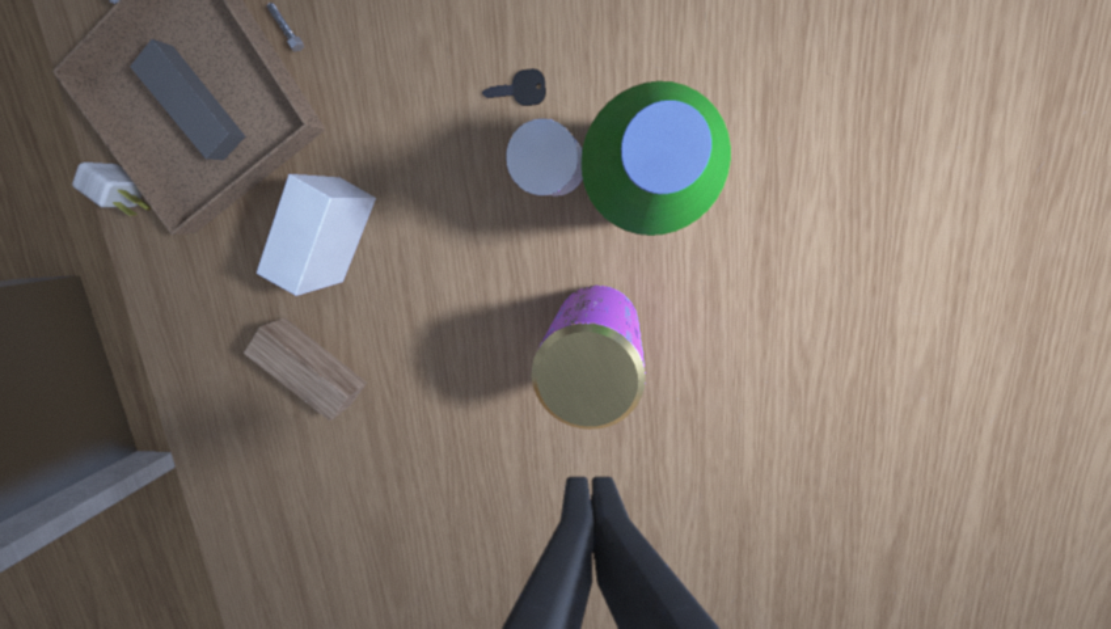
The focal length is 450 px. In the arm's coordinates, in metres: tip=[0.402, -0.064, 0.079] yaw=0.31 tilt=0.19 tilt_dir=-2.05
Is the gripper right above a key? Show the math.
Key: pixel (522, 88)
Spot straight below the gripper: (602, 379)
Offset right in the picture ≈ -0.068 m
Offset up in the picture ≈ 0.178 m
Picture right, in the arm's axes = (cos(yaw), sin(yaw)) = (cos(0.31), sin(0.31)) = (0.952, 0.305)
Picture up, in the arm's axes = (-sin(yaw), cos(yaw)) = (-0.305, 0.952)
Move = offset right × picture right + offset up × picture up = -0.068 × (0.952, 0.305) + 0.178 × (-0.305, 0.952) = (-0.119, 0.149) m
Target = tip + move = (0.402, -0.064) + (-0.119, 0.149) = (0.283, 0.085) m
Length of the move = √((-0.119)² + 0.149²) = 0.191 m
Lined up (within 0.02 m)? 0.191 ≥ 0.02, so no
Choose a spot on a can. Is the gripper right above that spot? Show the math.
Can: pixel (591, 361)
Spot straight below the gripper: (602, 379)
Offset right in the picture ≈ -0.006 m
Offset up in the picture ≈ 0.011 m
Picture right, in the arm's axes = (cos(yaw), sin(yaw)) = (cos(0.31), sin(0.31)) = (0.952, 0.305)
Picture up, in the arm's axes = (-sin(yaw), cos(yaw)) = (-0.305, 0.952)
Move = offset right × picture right + offset up × picture up = -0.006 × (0.952, 0.305) + 0.011 × (-0.305, 0.952) = (-0.009, 0.009) m
Target = tip + move = (0.402, -0.064) + (-0.009, 0.009) = (0.393, -0.055) m
Length of the move = √((-0.009)² + 0.009²) = 0.013 m
Lined up (within 0.02 m)? 0.013 < 0.02, so yes
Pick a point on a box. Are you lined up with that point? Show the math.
Box: pixel (315, 232)
Spot straight below the gripper: (602, 379)
Offset right in the picture ≈ -0.210 m
Offset up in the picture ≈ 0.077 m
Picture right, in the arm's axes = (cos(yaw), sin(yaw)) = (cos(0.31), sin(0.31)) = (0.952, 0.305)
Picture up, in the arm's axes = (-sin(yaw), cos(yaw)) = (-0.305, 0.952)
Move = offset right × picture right + offset up × picture up = -0.210 × (0.952, 0.305) + 0.077 × (-0.305, 0.952) = (-0.223, 0.009) m
Target = tip + move = (0.402, -0.064) + (-0.223, 0.009) = (0.179, -0.055) m
Length of the move = √((-0.223)² + 0.009²) = 0.223 m
Lined up (within 0.02 m)? 0.223 ≥ 0.02, so no
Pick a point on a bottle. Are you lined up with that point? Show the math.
Bottle: pixel (655, 157)
Spot straight below the gripper: (602, 379)
Offset right in the picture ≈ 0.020 m
Offset up in the picture ≈ 0.113 m
Picture right, in the arm's axes = (cos(yaw), sin(yaw)) = (cos(0.31), sin(0.31)) = (0.952, 0.305)
Picture up, in the arm's axes = (-sin(yaw), cos(yaw)) = (-0.305, 0.952)
Move = offset right × picture right + offset up × picture up = 0.020 × (0.952, 0.305) + 0.113 × (-0.305, 0.952) = (-0.015, 0.114) m
Target = tip + move = (0.402, -0.064) + (-0.015, 0.114) = (0.387, 0.050) m
Length of the move = √((-0.015)² + 0.114²) = 0.115 m
Lined up (within 0.02 m)? 0.115 ≥ 0.02, so no
